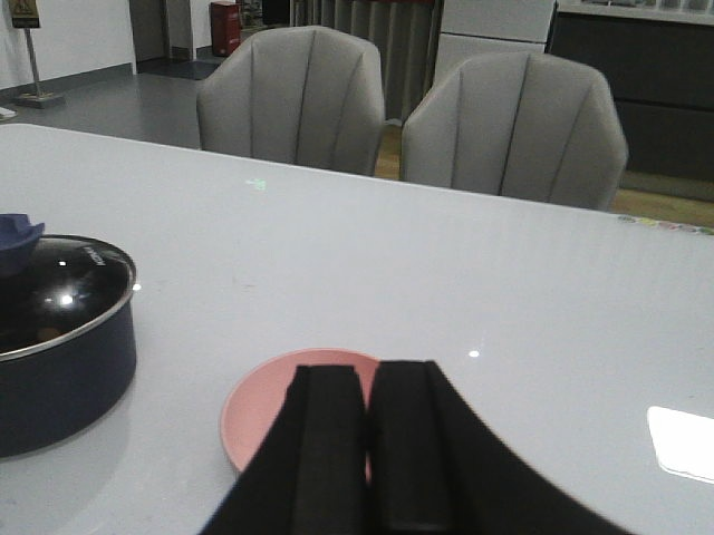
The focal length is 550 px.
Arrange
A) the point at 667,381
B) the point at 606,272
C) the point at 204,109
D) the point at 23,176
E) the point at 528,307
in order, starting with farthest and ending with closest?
1. the point at 204,109
2. the point at 23,176
3. the point at 606,272
4. the point at 528,307
5. the point at 667,381

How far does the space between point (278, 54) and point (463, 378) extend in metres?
1.128

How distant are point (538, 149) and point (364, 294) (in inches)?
31.70

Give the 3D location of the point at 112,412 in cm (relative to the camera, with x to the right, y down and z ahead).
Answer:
(-18.5, 12.1, 42.4)

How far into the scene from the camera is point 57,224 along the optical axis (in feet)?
2.315

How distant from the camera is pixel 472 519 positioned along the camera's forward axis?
0.068 metres

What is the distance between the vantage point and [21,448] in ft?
1.242

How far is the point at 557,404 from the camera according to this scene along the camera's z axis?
18.57 inches

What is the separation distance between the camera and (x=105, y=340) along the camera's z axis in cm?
38.9

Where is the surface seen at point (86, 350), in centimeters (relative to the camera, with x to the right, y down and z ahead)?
(-18.0, 6.5, 37.3)

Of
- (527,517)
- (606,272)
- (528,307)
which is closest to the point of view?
(527,517)

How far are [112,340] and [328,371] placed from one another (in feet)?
1.117

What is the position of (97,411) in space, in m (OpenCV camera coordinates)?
(-0.190, 0.116, 0.410)

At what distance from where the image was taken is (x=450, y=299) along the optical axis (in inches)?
23.97

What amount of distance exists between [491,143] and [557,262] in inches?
25.14

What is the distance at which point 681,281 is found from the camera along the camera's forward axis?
2.231ft

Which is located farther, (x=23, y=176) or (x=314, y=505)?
(x=23, y=176)

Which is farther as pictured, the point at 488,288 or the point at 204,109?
the point at 204,109

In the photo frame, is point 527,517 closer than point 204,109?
Yes

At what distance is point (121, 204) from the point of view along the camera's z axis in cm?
77.3

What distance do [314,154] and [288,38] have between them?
296 mm

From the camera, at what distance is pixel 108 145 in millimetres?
993

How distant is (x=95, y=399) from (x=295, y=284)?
0.833 ft
